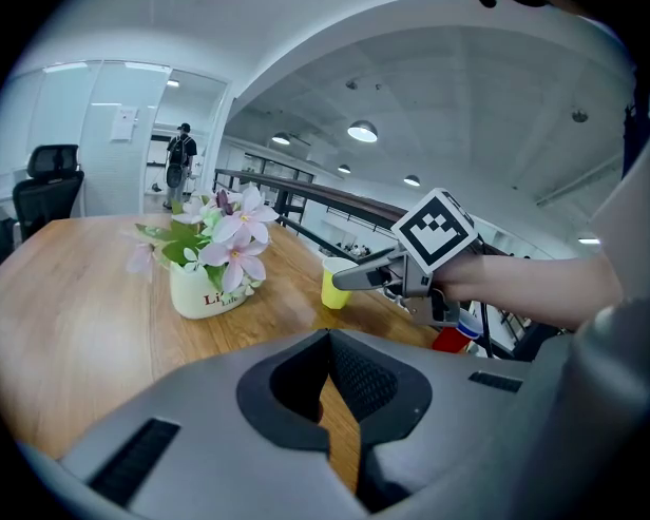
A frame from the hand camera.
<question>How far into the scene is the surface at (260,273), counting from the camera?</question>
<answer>17.2 cm.</answer>
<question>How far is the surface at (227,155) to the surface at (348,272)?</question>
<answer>572.6 cm.</answer>
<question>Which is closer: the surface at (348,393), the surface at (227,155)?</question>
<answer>The surface at (348,393).</answer>
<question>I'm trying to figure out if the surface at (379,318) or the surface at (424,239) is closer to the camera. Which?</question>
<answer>The surface at (424,239).</answer>
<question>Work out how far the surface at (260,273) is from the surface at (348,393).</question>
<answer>14.3 cm.</answer>
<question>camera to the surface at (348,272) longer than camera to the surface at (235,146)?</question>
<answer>No.</answer>
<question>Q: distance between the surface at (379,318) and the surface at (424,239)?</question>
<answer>23.6 cm.</answer>
